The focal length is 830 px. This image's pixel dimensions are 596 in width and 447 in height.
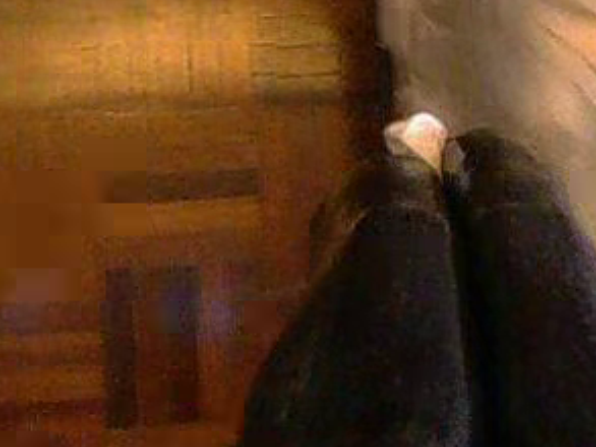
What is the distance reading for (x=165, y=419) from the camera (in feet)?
2.295

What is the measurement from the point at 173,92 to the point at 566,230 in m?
0.640

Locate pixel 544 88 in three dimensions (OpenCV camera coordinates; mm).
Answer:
(89, -49, 287)

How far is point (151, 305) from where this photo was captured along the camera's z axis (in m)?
0.699

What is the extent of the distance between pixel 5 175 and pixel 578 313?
0.686 metres

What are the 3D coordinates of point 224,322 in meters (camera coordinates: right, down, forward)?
(-0.059, 0.079, 0.695)

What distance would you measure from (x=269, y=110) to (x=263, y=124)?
0.013m

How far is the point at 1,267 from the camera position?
699mm

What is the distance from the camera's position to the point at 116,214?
27.32 inches

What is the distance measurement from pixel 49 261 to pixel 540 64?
0.509 metres

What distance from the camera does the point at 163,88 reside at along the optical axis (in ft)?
2.261

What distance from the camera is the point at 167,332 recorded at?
698 millimetres

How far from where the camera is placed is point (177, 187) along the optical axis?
27.22 inches

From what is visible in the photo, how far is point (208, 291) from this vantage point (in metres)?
0.695

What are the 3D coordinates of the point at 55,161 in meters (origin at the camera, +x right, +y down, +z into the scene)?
(-0.196, -0.052, 0.694)

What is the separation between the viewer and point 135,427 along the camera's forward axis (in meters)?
0.702
